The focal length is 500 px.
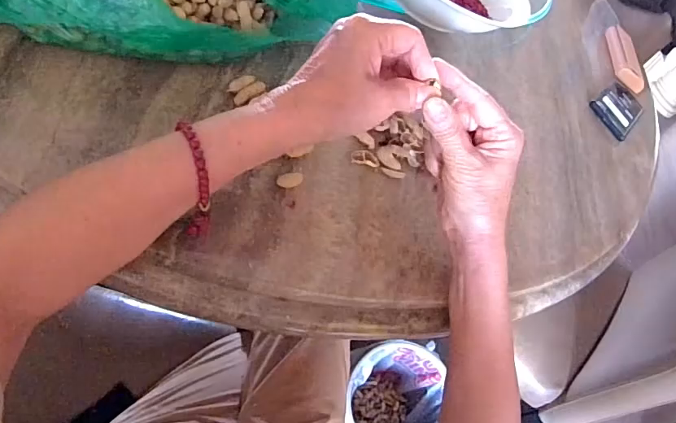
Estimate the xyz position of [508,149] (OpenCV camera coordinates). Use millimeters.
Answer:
(120, -42, 336)

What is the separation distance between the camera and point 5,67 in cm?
31.8

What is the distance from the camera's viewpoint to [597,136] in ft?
2.000

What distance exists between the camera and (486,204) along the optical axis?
0.338 m

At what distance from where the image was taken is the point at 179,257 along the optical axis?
321 mm

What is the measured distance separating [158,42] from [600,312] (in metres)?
0.908

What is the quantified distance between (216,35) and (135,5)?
7.3 cm

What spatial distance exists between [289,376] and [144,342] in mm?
189

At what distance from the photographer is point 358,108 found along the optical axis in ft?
0.955

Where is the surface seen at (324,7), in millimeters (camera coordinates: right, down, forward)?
(-11, -184, 428)

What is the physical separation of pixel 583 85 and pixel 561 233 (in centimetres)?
31.0

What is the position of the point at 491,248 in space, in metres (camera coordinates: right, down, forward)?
(0.110, 0.028, 0.346)

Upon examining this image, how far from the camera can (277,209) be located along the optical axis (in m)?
0.362

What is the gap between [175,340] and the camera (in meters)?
0.586

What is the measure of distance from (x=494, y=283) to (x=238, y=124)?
0.694ft

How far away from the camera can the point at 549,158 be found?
1.752 feet

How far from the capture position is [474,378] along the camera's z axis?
0.353 m
